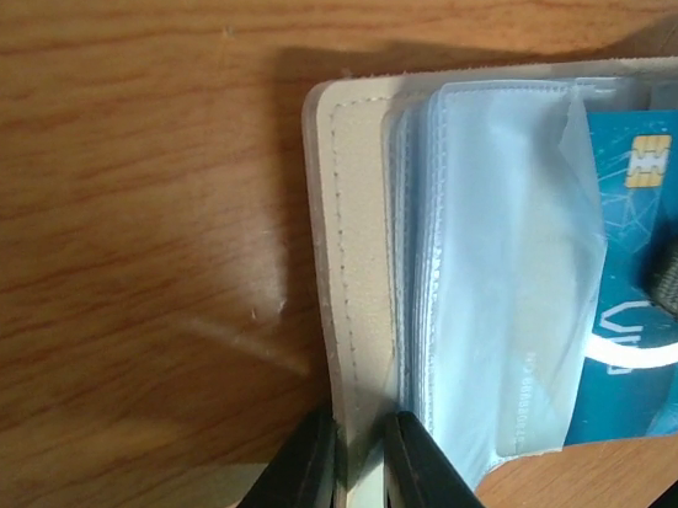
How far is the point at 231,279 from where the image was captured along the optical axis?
0.249 ft

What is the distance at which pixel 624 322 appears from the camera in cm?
11.1

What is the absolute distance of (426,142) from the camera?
7.9 centimetres

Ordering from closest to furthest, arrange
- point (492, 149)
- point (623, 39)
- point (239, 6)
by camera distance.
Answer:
1. point (239, 6)
2. point (492, 149)
3. point (623, 39)

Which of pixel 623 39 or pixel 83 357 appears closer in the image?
pixel 83 357

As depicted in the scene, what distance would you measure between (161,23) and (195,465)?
2.71 inches

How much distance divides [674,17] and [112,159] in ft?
0.43

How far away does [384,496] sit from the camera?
0.301 ft

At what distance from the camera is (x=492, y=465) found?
0.370ft

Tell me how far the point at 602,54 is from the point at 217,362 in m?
0.10

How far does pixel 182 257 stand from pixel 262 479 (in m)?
0.03

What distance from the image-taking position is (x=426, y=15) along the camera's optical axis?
0.08 m

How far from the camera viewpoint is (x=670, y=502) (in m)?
0.25

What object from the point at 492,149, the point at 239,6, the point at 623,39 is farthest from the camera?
the point at 623,39

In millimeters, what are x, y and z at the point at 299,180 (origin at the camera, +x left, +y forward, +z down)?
(6, 77, -12)

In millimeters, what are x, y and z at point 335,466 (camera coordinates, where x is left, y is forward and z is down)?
(1, 91, 41)

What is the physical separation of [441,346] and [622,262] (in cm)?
4.8

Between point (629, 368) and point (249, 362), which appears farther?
point (629, 368)

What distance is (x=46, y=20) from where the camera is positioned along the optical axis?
0.179 feet

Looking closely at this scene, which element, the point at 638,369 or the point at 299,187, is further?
the point at 638,369

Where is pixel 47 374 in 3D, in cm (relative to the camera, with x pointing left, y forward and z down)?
(4.0, 6.6, 1.6)

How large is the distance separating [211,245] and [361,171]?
26 millimetres

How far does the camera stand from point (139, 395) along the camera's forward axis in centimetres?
7.3
